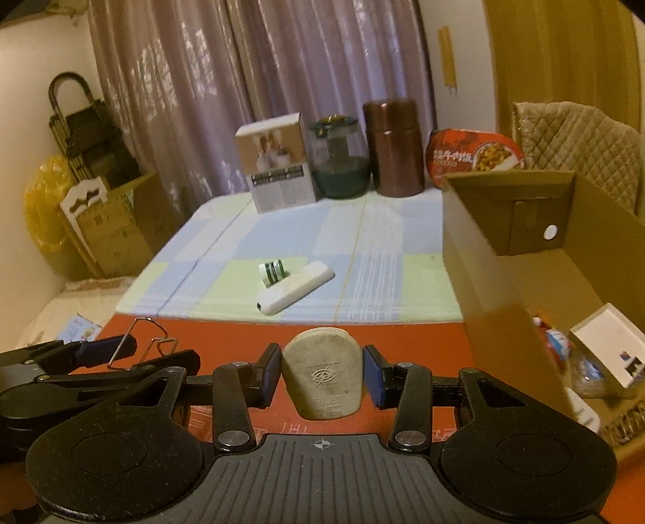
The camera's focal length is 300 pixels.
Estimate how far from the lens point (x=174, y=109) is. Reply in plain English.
Maybe 136.8cm.
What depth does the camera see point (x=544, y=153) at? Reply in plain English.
Estimated at 48.7cm.
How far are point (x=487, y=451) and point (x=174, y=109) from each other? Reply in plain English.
Looks like 186.3cm.
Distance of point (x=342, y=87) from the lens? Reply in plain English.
The depth is 121.3cm.
